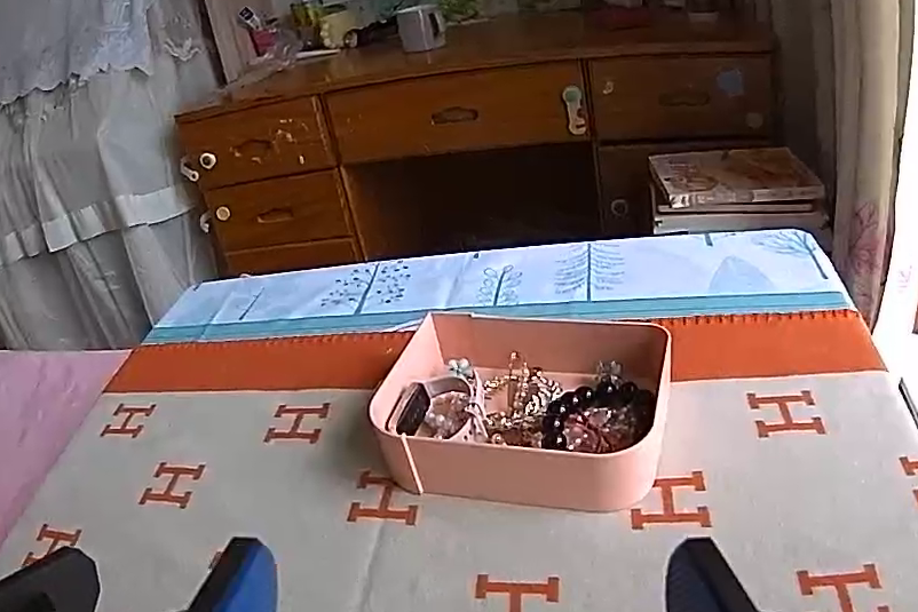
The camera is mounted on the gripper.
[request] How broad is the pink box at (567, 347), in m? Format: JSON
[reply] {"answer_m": 0.186}
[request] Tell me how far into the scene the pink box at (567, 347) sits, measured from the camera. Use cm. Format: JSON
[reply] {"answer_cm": 48.6}
